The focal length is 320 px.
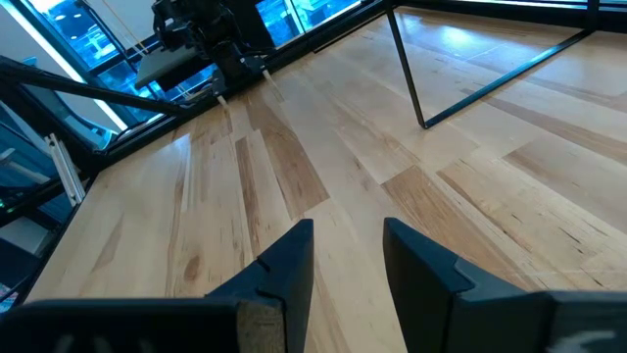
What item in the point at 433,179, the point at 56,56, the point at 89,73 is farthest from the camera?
the point at 89,73

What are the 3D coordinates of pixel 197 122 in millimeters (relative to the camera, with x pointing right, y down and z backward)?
(-247, -111, -644)

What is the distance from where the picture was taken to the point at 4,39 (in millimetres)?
2597

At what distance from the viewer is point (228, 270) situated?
0.290m

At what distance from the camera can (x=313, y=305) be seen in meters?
0.227

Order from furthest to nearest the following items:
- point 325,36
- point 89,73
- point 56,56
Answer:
point 89,73
point 56,56
point 325,36

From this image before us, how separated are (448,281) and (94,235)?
532mm

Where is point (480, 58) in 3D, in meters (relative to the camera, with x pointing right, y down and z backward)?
(0.192, -0.141, -0.377)

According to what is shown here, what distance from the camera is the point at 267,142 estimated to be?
1.465 feet

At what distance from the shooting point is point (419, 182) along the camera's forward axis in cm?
27.1

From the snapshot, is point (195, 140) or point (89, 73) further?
point (89, 73)

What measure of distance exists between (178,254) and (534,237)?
0.322 m

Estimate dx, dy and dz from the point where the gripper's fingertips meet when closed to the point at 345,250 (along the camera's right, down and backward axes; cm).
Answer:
(1.0, 3.9, -14.3)

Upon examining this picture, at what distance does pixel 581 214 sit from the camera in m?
0.196

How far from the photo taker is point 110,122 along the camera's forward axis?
9.869 ft

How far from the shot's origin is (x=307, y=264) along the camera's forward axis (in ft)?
0.261

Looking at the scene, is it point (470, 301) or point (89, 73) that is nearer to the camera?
point (470, 301)

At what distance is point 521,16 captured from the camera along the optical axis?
40.1 centimetres

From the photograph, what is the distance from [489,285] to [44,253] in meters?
0.624

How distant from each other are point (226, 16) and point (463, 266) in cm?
65.5

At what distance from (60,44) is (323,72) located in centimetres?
353.8

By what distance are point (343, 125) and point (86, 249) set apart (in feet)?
1.282

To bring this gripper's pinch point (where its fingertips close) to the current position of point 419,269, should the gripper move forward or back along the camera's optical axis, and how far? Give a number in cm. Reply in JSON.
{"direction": "back", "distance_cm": 3.4}

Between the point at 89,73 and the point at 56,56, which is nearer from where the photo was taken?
the point at 56,56

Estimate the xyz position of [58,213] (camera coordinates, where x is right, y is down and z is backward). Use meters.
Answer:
(-2.227, 0.308, -2.685)

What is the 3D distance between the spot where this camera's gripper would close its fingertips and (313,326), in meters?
0.136

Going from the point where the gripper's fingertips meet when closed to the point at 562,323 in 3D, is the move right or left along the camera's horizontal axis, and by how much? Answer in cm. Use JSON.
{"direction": "right", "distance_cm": 1.8}
